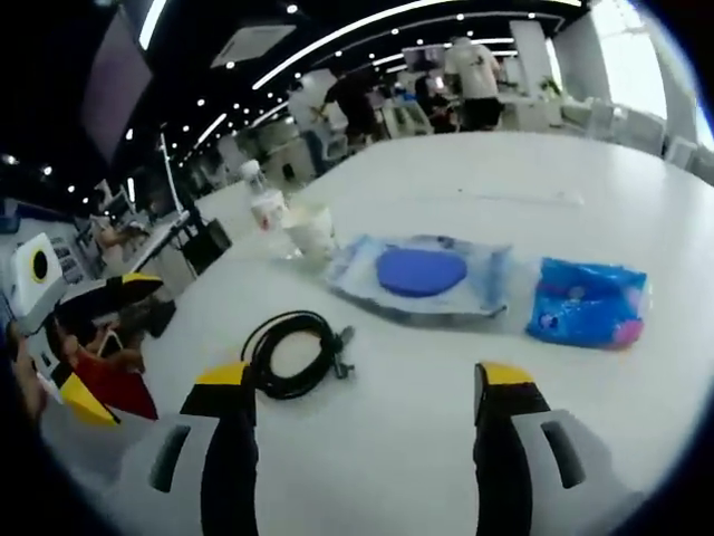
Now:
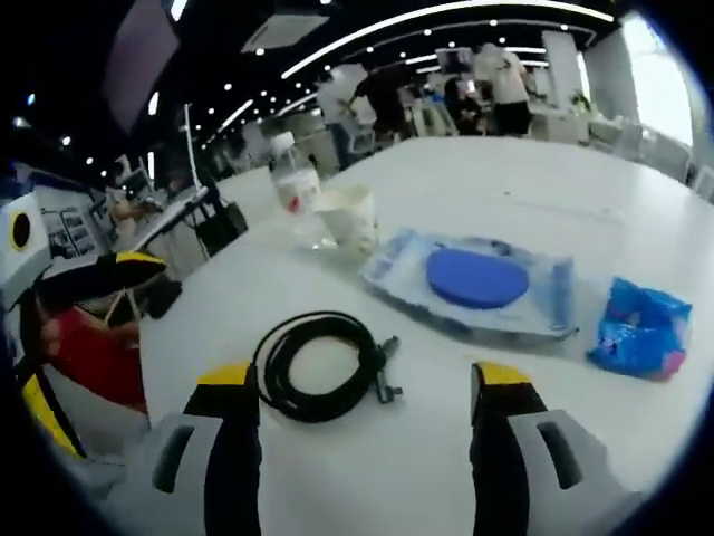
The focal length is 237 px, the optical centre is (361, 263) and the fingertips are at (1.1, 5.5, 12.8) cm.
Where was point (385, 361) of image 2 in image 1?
[342, 346]
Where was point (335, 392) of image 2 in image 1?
[303, 373]
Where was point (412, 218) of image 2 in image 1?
[370, 223]
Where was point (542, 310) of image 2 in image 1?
[476, 293]
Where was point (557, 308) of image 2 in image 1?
[490, 290]
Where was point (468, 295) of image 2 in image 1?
[410, 287]
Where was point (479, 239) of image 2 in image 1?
[426, 237]
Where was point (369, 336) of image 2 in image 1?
[328, 327]
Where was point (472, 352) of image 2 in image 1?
[413, 333]
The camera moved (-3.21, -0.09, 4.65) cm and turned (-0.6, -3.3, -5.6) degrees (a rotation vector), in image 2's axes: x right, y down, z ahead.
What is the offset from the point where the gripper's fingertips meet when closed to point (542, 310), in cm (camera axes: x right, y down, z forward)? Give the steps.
Same point in image 1: (476, 293)
Lens distortion: too large to triangulate
Depth by eye ≈ 15.1 cm
Right of the camera ≈ 14.9 cm
Down from the camera ≈ 3.9 cm
Offset = (right, down, depth) − fingertips = (14.9, 3.9, 15.1) − (1.1, 5.5, 12.8) = (13.8, -1.6, 2.3) cm
Would the fingertips close on that exact spot? no
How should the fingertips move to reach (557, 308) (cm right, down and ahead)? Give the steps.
Same point in image 1: (490, 290)
Lens distortion: too large to triangulate
Depth by eye ≈ 14.1 cm
Right of the camera ≈ 15.8 cm
Down from the camera ≈ 3.6 cm
Offset = (right, down, depth) − fingertips = (15.8, 3.6, 14.1) − (1.1, 5.5, 12.8) = (14.7, -1.9, 1.3) cm
Would the fingertips close on that exact spot? no
